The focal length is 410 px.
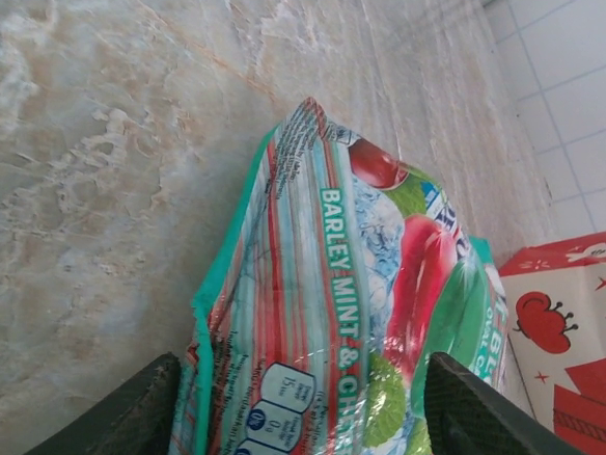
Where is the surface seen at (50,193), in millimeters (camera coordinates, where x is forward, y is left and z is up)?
(90, 57, 8)

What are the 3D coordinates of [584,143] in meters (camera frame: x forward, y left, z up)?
(0.526, -0.363, 0.107)

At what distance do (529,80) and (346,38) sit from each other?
448mm

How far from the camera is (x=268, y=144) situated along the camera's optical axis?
12.6cm

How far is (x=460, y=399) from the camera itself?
0.076m

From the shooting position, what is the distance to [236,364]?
88mm

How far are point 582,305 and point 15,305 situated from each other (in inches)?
10.54

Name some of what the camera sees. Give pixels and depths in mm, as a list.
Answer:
- packet (351, 255): 103 mm

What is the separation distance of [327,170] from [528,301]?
0.204 meters

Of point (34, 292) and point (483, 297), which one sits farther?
point (483, 297)

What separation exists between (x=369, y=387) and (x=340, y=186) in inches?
2.05

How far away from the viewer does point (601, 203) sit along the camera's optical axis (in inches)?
20.75

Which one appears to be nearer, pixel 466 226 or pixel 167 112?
pixel 167 112

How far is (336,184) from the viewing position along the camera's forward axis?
0.364ft

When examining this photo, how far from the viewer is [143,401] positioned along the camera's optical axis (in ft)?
0.243

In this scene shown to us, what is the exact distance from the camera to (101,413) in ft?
0.214

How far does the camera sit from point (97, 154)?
0.331 ft

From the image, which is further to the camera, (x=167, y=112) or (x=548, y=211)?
(x=548, y=211)
